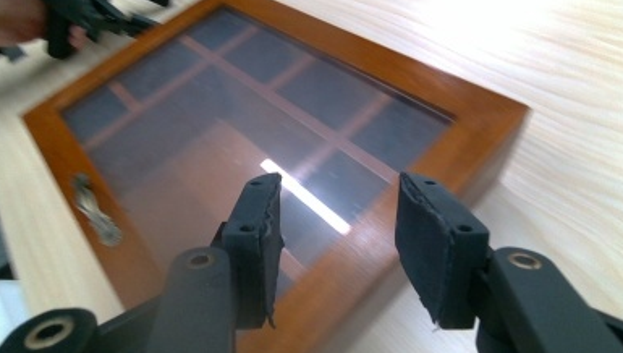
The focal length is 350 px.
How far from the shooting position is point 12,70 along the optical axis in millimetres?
416

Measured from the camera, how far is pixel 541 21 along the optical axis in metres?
0.288

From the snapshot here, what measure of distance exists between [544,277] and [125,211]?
7.53 inches

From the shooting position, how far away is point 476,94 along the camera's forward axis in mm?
182

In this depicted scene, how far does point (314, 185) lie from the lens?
0.180 m

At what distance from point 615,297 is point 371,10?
11.46 inches

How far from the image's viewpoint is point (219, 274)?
6.5 centimetres

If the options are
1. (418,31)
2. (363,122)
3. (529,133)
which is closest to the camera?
(363,122)

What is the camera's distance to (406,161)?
175 millimetres

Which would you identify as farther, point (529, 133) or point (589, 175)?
point (529, 133)

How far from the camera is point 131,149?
0.722ft

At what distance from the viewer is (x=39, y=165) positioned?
307mm

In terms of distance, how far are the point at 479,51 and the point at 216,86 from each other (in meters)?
0.208

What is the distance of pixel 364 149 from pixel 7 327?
1.184ft

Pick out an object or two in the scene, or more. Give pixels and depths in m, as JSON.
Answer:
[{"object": "latch", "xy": [94, 208], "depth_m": 0.187}]

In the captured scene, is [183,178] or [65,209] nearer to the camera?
[183,178]

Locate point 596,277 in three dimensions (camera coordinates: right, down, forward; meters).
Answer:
(0.145, 0.052, 0.179)

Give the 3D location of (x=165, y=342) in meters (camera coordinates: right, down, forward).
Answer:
(-0.021, 0.024, 0.051)
